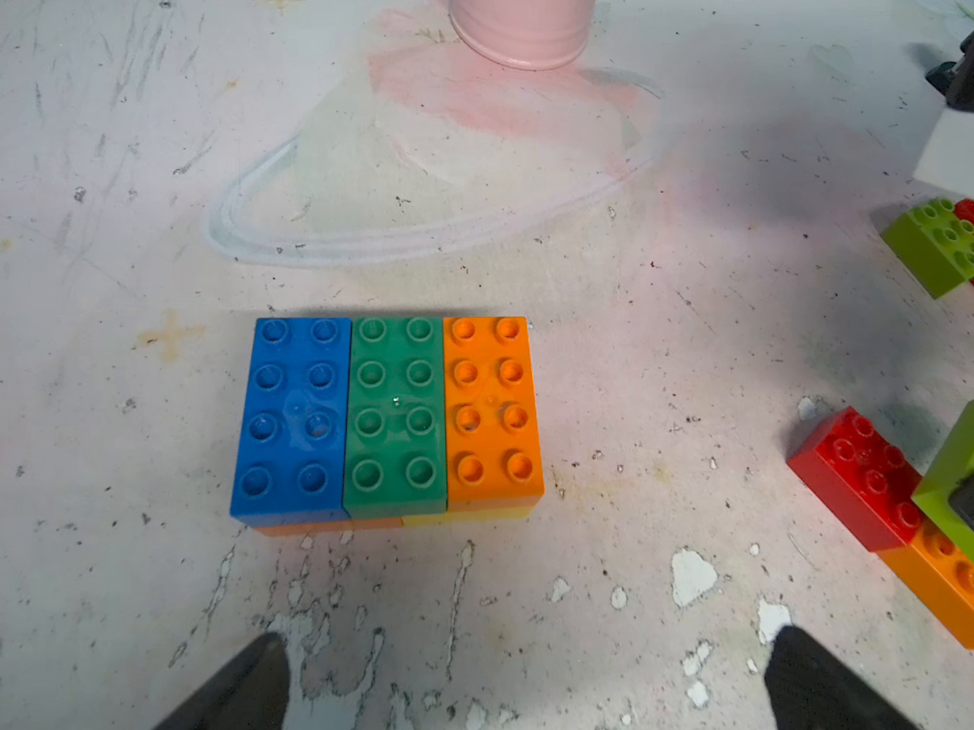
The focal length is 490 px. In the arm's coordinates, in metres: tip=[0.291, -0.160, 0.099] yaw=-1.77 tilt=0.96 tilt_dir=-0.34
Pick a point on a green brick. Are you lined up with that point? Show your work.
Green brick: at (396, 449)
Going straight down, the gripper lands at: (481, 632)
Offset right in the image ≈ -0.033 m
Offset up in the image ≈ 0.049 m
Image right, in the arm's axes = (cos(yaw), sin(yaw)) = (cos(-1.77), sin(-1.77)) = (-0.198, -0.980)
Image up, in the arm's axes = (-sin(yaw), cos(yaw)) = (0.980, -0.198)
Move = offset right × image right + offset up × image up = -0.033 × (-0.198, -0.980) + 0.049 × (0.980, -0.198) = (0.055, 0.023) m
Goal = tip + move = (0.291, -0.160) + (0.055, 0.023) = (0.346, -0.137) m
Distance to move = √(0.055² + 0.023²) = 0.060 m
Lined up (within 0.02 m)? 0.060 ≥ 0.02, so no
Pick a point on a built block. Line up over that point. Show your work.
Built block: at (290, 470)
Going straight down, the gripper lands at: (481, 632)
Offset right in the image ≈ -0.066 m
Offset up in the image ≈ 0.042 m
Image right, in the arm's axes = (cos(yaw), sin(yaw)) = (cos(-1.77), sin(-1.77)) = (-0.198, -0.980)
Image up, in the arm's axes = (-sin(yaw), cos(yaw)) = (0.980, -0.198)
Move = offset right × image right + offset up × image up = -0.066 × (-0.198, -0.980) + 0.042 × (0.980, -0.198) = (0.054, 0.056) m
Goal = tip + move = (0.291, -0.160) + (0.054, 0.056) = (0.345, -0.104) m
Distance to move = √(0.054² + 0.056²) = 0.078 m
Lined up before the move (within 0.02 m)? 0.078 ≥ 0.02, so no
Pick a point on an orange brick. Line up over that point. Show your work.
Orange brick: at (489, 383)
Going straight down, the gripper lands at: (481, 632)
Offset right in the image ≈ -0.004 m
Offset up in the image ≈ 0.073 m
Image right, in the arm's axes = (cos(yaw), sin(yaw)) = (cos(-1.77), sin(-1.77)) = (-0.198, -0.980)
Image up, in the arm's axes = (-sin(yaw), cos(yaw)) = (0.980, -0.198)
Move = offset right × image right + offset up × image up = -0.004 × (-0.198, -0.980) + 0.073 × (0.980, -0.198) = (0.072, -0.011) m
Goal = tip + move = (0.291, -0.160) + (0.072, -0.011) = (0.363, -0.171) m
Distance to move = √(0.072² + (-0.011)²) = 0.073 m
Lined up before the move (within 0.02 m)? 0.073 ≥ 0.02, so no
